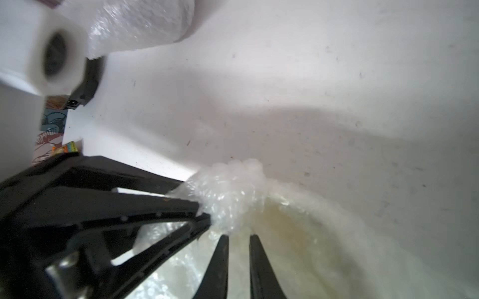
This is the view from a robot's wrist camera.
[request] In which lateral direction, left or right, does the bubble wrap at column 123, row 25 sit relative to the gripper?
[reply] Left
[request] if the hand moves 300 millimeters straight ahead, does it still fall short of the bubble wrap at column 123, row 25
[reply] No
